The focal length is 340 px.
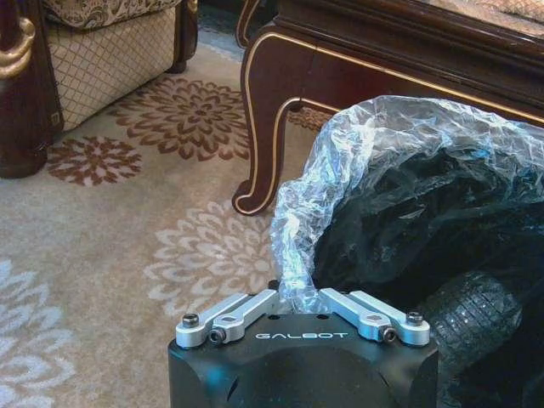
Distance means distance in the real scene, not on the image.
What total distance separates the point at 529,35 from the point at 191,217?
0.696m

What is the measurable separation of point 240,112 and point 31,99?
2.297ft

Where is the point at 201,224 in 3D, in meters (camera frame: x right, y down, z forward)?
(-0.174, 0.032, 0.783)

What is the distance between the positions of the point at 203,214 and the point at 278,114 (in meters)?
0.304

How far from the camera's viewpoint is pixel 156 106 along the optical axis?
114.8 cm

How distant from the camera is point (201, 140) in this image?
1055 mm

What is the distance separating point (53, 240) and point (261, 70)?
0.518m

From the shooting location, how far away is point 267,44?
0.587 metres

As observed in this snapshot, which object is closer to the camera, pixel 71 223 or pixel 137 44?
pixel 71 223

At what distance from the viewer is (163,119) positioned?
3.597 feet

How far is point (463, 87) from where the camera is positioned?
1.840 feet

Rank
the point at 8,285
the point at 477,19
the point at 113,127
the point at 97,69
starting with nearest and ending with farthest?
the point at 477,19 < the point at 8,285 < the point at 97,69 < the point at 113,127

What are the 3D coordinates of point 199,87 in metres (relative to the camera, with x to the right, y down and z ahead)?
(-0.311, -0.498, 1.347)

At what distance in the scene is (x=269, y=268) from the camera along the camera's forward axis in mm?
729

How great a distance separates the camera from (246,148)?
1082mm

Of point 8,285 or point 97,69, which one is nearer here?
point 8,285

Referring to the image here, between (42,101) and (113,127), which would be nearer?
(42,101)

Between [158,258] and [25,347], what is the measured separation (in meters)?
0.251

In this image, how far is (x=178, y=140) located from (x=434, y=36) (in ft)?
2.448

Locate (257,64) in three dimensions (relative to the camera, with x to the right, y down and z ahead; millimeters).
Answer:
(-34, -268, 611)

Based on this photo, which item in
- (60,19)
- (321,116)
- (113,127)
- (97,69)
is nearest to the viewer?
(60,19)

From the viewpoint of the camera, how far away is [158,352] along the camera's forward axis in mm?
541

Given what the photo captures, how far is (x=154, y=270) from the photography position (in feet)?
2.153
